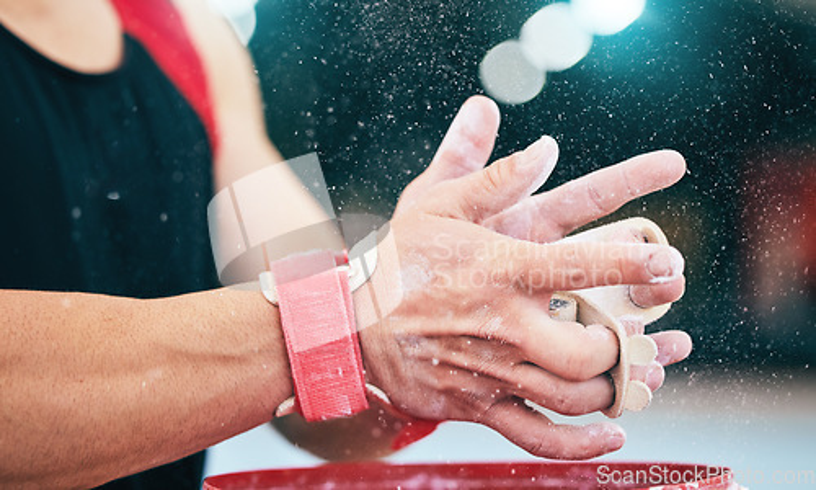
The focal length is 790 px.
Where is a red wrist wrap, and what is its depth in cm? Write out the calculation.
Position in the image: (320, 335)
Edge pixels: (304, 253), (337, 417)
Size in pixels = √((337 - 304)² + (417 - 253)²) = 167 px
Real size ≈ 7.5 cm
Distance = focal length · real size / size in pixels = 790 · 7.5 / 167 = 35.5 cm
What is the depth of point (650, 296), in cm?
41.5
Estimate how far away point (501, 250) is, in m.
0.36
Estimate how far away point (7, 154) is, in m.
0.49
